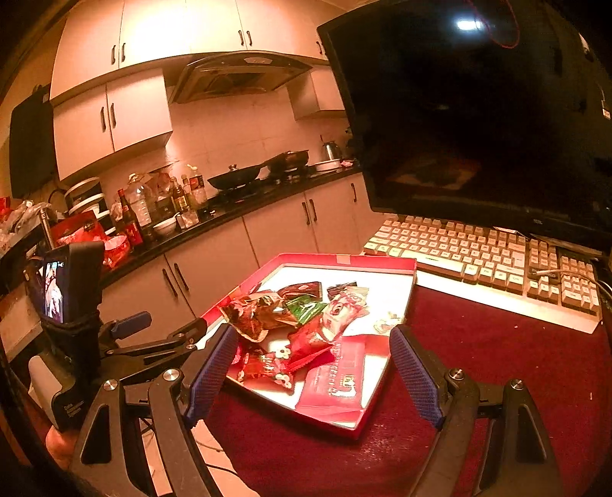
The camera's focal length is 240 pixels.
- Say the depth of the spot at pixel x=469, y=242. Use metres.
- Close to 0.331 metres.
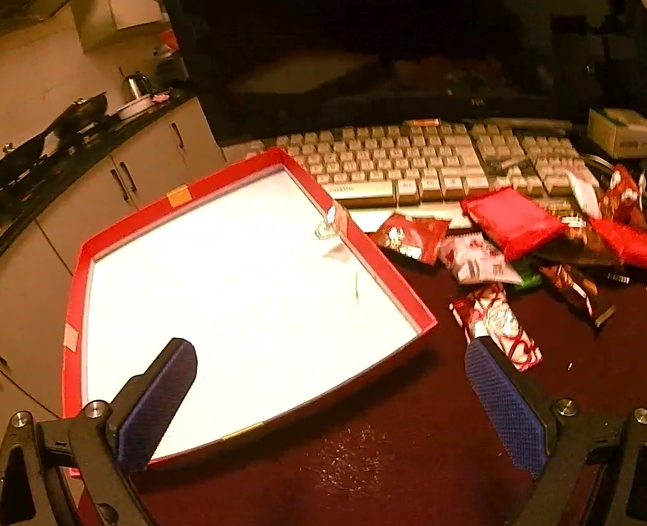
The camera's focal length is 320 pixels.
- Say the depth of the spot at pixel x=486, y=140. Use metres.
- Close to 0.323 metres.
